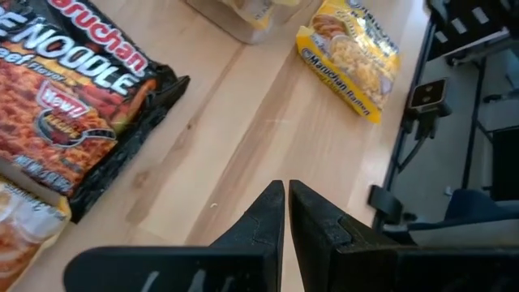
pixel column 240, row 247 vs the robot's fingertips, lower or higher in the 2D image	Lower.
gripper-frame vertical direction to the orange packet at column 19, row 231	Down.
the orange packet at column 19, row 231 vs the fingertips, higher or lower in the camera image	Lower.
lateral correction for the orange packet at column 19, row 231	Left.
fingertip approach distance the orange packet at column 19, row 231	0.015 meters.
